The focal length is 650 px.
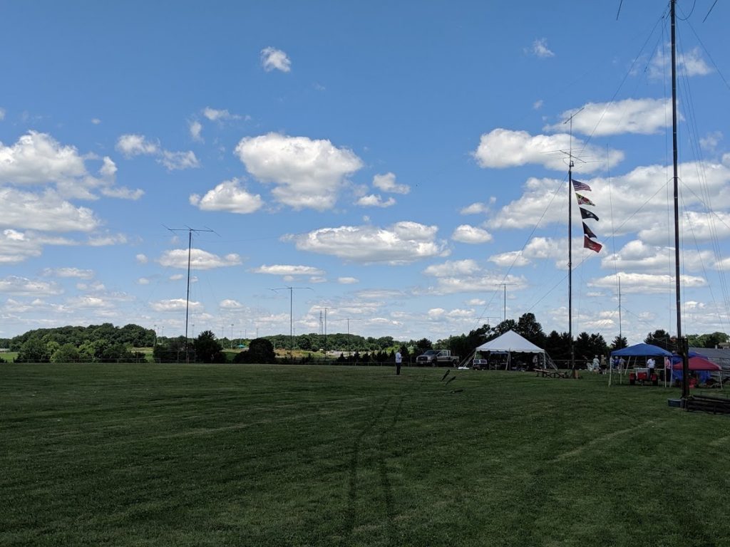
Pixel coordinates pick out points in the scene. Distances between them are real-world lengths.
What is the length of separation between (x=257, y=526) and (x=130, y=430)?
730cm

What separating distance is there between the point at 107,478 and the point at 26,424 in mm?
5913

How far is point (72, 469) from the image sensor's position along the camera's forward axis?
9.77m

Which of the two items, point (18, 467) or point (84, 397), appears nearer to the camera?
point (18, 467)

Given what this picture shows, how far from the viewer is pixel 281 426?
1464cm

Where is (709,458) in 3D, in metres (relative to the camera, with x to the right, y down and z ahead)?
(6.59, 3.54, 12.34)

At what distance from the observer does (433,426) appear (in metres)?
15.2

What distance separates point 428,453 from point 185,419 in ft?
22.0

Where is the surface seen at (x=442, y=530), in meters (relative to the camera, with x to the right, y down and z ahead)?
(0.88, 2.92, 7.33)

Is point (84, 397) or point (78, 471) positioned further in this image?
point (84, 397)

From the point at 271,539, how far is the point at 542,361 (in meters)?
57.7

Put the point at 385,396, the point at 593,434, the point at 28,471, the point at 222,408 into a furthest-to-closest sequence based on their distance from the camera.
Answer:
1. the point at 385,396
2. the point at 222,408
3. the point at 593,434
4. the point at 28,471

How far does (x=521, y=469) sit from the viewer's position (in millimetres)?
10641

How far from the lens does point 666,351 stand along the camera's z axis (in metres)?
35.0

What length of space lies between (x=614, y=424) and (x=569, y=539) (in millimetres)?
10801

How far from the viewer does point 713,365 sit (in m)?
32.4

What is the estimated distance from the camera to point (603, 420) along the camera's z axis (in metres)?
17.7

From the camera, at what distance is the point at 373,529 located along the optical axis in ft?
23.8

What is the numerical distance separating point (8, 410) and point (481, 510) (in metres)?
13.3

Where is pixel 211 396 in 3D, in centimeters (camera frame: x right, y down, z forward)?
(-518, 414, 2175)

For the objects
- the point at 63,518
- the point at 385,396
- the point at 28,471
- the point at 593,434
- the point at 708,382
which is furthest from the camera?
the point at 708,382

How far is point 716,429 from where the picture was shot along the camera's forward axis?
54.4 feet

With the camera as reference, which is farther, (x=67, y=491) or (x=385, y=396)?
(x=385, y=396)
